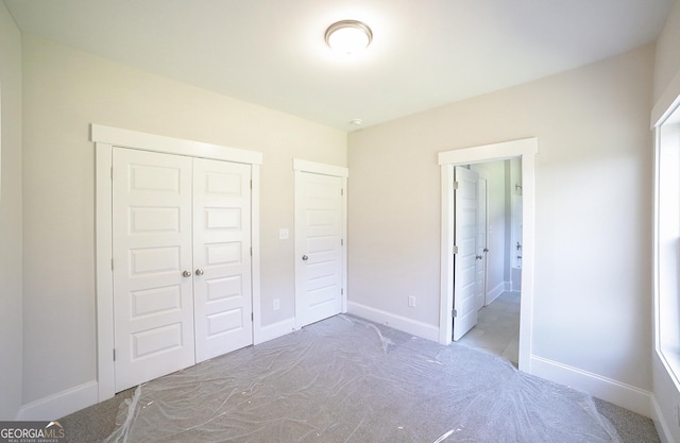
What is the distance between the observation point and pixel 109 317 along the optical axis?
2.12m

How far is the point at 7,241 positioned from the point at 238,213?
5.10 feet

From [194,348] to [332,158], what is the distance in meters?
2.76

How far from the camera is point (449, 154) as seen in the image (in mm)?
2895

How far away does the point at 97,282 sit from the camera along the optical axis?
2.07 metres

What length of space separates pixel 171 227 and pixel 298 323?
6.09 ft

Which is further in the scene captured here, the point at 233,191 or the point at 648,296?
the point at 233,191

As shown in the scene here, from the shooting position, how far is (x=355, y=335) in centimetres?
321

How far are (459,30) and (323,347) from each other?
305 cm

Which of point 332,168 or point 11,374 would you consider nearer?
point 11,374

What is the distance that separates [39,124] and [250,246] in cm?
182

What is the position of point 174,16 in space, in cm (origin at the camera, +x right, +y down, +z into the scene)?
(-103, -127, 164)

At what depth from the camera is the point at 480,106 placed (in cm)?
270

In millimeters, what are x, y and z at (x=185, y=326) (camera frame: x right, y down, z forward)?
(-1463, 995, 2504)

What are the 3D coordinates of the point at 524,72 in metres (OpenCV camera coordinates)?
(1.57, -1.27, 2.26)

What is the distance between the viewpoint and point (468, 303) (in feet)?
10.8

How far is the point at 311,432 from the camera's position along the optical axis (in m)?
1.78

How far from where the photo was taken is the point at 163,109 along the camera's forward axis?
2.37 metres

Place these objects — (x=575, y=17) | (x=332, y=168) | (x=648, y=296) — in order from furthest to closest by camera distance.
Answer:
(x=332, y=168) → (x=648, y=296) → (x=575, y=17)

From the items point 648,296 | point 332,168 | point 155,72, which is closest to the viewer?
point 648,296

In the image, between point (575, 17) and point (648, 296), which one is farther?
point (648, 296)

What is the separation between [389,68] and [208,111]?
1776mm

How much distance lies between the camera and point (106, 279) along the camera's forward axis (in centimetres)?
210
